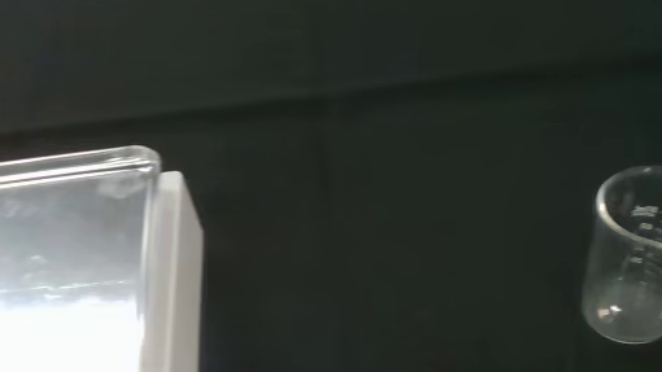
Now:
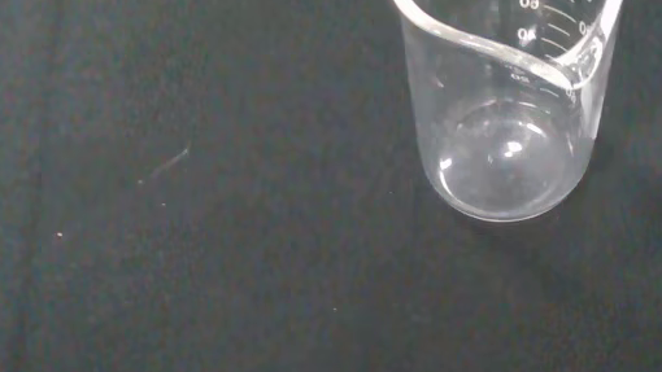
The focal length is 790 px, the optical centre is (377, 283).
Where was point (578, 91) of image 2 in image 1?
out of view
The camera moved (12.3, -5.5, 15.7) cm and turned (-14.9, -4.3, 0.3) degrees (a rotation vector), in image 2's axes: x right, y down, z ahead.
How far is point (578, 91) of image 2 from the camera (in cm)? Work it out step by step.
Match in image 1: out of view, so can't triangulate
Depth ≈ 17.8 cm
